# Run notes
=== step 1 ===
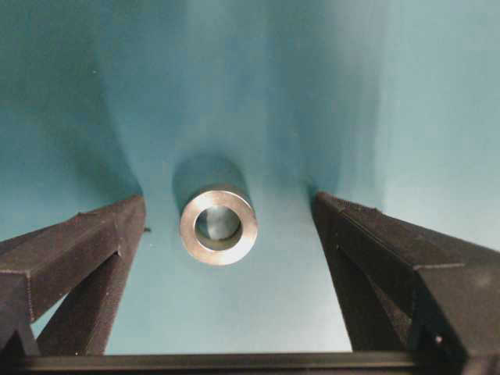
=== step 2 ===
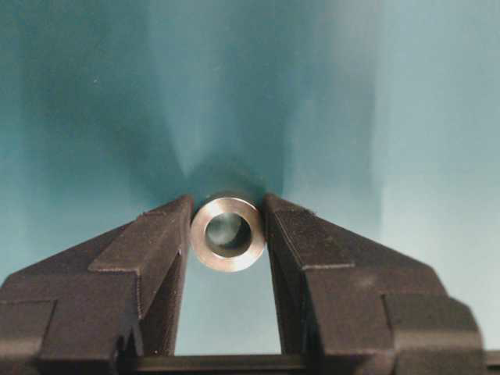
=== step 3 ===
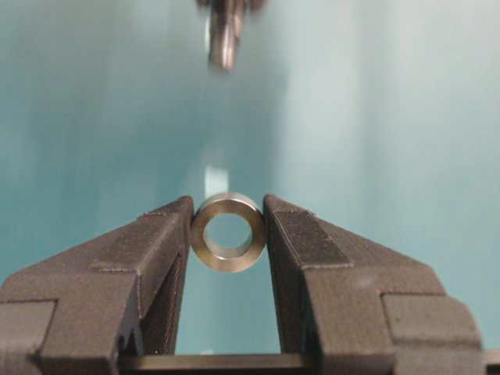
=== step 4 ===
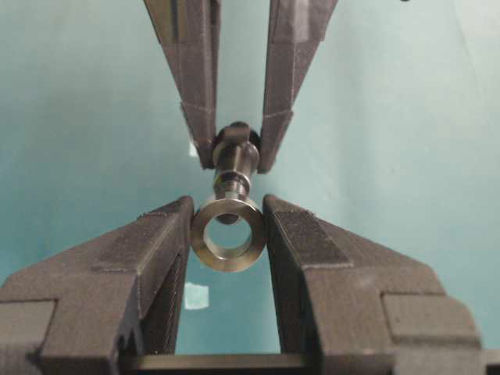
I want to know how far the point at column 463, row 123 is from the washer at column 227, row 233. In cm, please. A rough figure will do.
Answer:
15
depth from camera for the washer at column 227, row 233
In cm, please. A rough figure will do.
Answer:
24
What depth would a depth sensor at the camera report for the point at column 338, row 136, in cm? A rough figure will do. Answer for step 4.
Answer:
27
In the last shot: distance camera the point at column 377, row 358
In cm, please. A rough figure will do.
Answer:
7
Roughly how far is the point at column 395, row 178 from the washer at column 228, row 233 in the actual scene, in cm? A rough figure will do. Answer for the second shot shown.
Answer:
6
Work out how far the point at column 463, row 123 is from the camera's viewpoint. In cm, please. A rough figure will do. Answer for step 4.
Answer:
29
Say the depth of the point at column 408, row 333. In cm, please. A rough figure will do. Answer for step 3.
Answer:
7
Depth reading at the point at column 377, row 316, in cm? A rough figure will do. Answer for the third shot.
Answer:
7
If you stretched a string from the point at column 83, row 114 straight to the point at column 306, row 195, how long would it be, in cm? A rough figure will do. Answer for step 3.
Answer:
12
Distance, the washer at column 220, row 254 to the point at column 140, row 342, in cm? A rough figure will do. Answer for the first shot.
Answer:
5
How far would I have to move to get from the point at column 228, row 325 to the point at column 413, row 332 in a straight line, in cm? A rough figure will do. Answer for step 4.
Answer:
16
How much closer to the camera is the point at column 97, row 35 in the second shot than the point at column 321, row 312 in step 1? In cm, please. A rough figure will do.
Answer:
2
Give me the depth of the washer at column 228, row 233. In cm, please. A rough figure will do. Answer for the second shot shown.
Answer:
16
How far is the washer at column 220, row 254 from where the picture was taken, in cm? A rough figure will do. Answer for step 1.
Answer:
16
